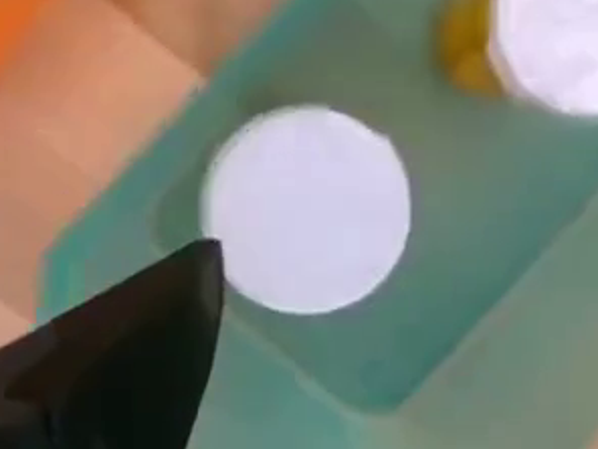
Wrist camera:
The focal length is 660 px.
Tell me the distance from the viewpoint to the spot at (31, 67). (in cm) Roughly is fine.
Answer: approx. 20 centimetres
Tell me the distance from the viewpoint to the spot at (495, 3). (in cm) Roughly is fine.
Answer: approx. 14 centimetres
Tell me the distance from the viewpoint to the spot at (380, 19). (in cm) Roughly is fine.
Answer: approx. 21 centimetres
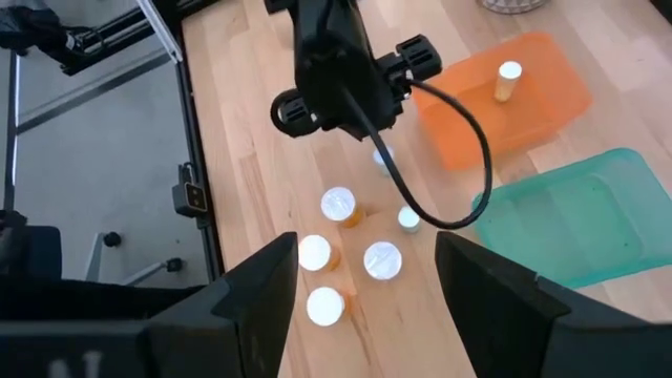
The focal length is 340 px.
Tell me the distance from the viewpoint to the spot at (76, 88). (in cm) Roughly is fine.
Answer: approx. 201 centimetres
Tell me the distance from the viewpoint to the spot at (42, 105). (in cm) Roughly is fine.
Answer: approx. 205 centimetres
Tell me the distance from the viewpoint to the spot at (553, 131). (in cm) Roughly is fine.
Answer: approx. 46 centimetres
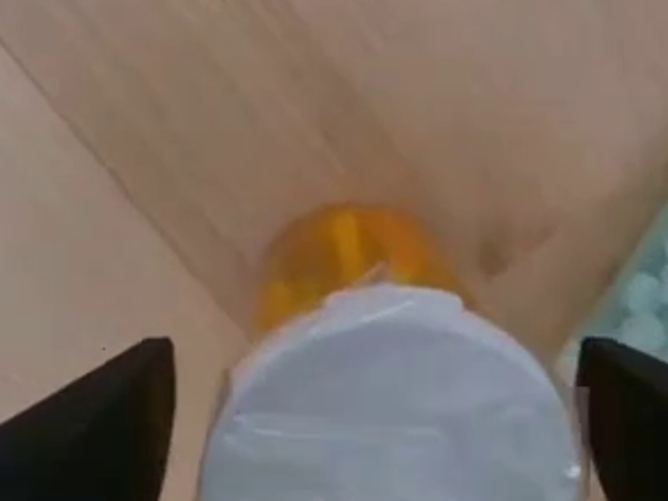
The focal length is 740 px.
Tell me the distance from the viewpoint to the spot at (387, 454). (in cm) Roughly is fine.
Answer: approx. 9 centimetres
Tell me the distance from the viewpoint to the spot at (390, 184). (in cm) Roughly is fine.
Answer: approx. 15 centimetres
Tell me the distance from the viewpoint to the spot at (481, 342). (in cm) Roughly is fine.
Answer: approx. 9 centimetres
